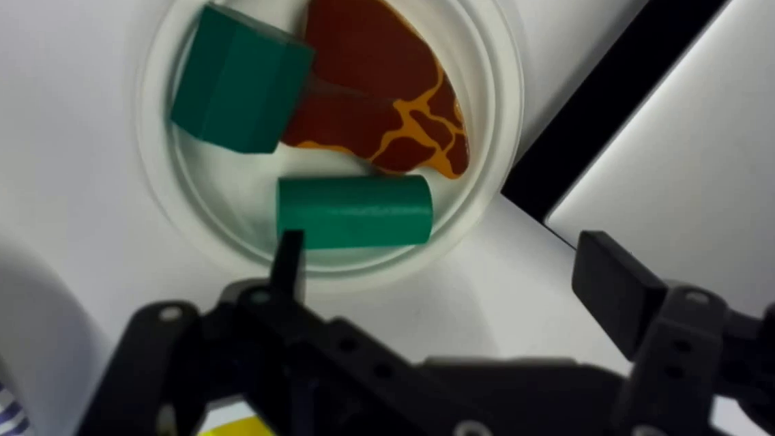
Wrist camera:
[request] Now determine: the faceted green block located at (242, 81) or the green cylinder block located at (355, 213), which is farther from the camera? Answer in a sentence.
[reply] Measured from the camera, the farther of the faceted green block located at (242, 81) and the green cylinder block located at (355, 213) is the green cylinder block.
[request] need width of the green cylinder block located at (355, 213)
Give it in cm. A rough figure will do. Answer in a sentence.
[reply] Width-wise, the green cylinder block located at (355, 213) comes in at 3 centimeters.
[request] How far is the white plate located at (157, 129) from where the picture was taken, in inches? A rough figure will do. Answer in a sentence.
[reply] Relative to the camera, the white plate located at (157, 129) sits at a depth of 7 inches.
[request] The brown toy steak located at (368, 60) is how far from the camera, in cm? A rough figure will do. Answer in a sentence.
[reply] The distance from the camera to the brown toy steak located at (368, 60) is 20 centimeters.
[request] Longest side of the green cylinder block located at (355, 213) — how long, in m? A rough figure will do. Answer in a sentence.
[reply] A ruler laid along the green cylinder block located at (355, 213) would read about 0.06 meters.
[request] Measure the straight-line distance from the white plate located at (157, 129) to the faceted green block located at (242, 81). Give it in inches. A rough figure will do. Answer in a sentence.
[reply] The vector from the white plate located at (157, 129) to the faceted green block located at (242, 81) has a length of 2 inches.
